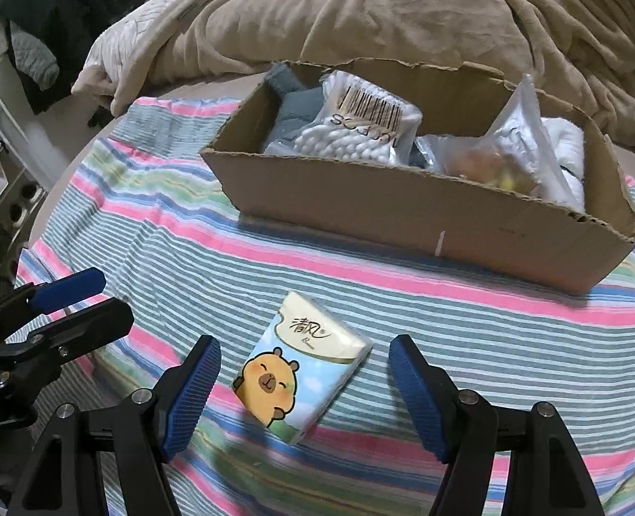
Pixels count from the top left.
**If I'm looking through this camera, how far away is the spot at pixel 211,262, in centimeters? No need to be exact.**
The spot at pixel 211,262 sits about 19 cm away.

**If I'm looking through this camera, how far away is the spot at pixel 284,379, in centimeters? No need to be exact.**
The spot at pixel 284,379 sits about 12 cm away.

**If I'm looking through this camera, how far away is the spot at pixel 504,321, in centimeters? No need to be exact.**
The spot at pixel 504,321 sits about 13 cm away.

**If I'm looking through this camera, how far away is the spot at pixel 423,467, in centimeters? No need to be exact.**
The spot at pixel 423,467 sits about 11 cm away.

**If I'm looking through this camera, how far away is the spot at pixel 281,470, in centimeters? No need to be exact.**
The spot at pixel 281,470 sits about 13 cm away.

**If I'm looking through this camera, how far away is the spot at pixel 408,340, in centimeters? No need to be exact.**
The spot at pixel 408,340 sits about 11 cm away.

